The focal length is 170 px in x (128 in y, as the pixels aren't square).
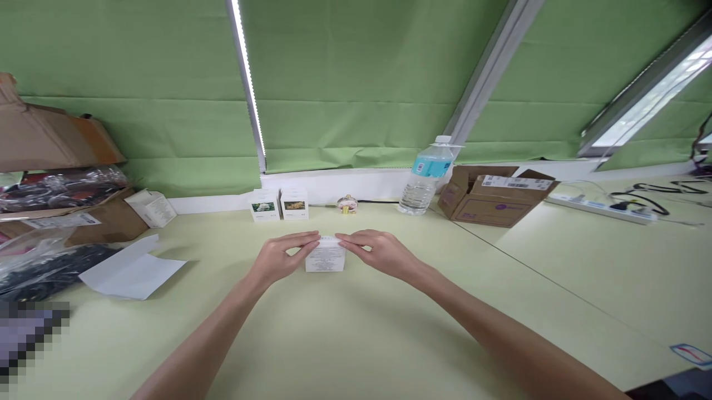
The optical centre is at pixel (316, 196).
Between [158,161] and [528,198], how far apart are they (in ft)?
3.407

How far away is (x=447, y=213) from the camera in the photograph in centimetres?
57.0

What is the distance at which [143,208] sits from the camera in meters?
0.475

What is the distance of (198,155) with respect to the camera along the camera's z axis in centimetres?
51.0

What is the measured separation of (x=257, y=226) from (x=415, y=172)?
504mm

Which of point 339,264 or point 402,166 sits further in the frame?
point 402,166

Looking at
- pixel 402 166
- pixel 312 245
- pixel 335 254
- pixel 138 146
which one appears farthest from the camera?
pixel 402 166

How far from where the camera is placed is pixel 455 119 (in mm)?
608

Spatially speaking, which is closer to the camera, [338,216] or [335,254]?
[335,254]

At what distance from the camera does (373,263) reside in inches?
10.70

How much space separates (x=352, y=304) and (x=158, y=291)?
1.173 ft

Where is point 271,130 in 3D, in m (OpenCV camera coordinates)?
(-0.152, -0.294, 0.582)

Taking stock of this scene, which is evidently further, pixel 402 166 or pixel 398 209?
pixel 402 166

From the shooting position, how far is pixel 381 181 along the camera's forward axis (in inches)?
25.58

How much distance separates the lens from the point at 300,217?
21.49 inches

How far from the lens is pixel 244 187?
21.45 inches

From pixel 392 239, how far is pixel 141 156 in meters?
0.713

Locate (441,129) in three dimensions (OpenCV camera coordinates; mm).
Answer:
(477, -338, 665)

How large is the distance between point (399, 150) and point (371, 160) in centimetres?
14.8

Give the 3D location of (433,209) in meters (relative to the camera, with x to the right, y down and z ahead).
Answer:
(0.415, 0.063, 0.617)

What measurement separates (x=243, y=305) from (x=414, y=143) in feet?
2.706

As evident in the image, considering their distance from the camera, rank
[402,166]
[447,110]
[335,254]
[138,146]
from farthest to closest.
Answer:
[402,166], [447,110], [138,146], [335,254]

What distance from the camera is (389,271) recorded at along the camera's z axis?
0.262m
